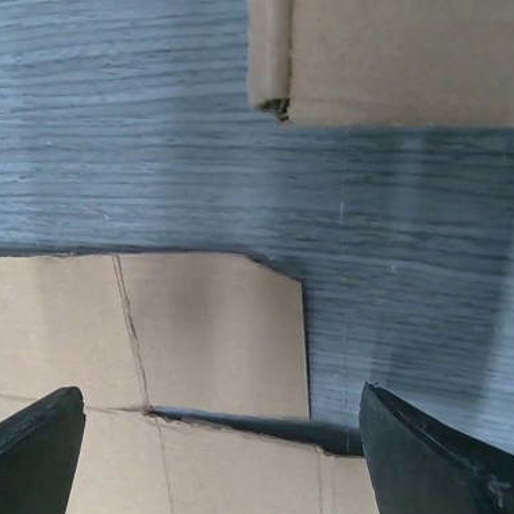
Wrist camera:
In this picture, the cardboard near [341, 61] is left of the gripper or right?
In the photo, the cardboard near [341, 61] is found to the right of the gripper.
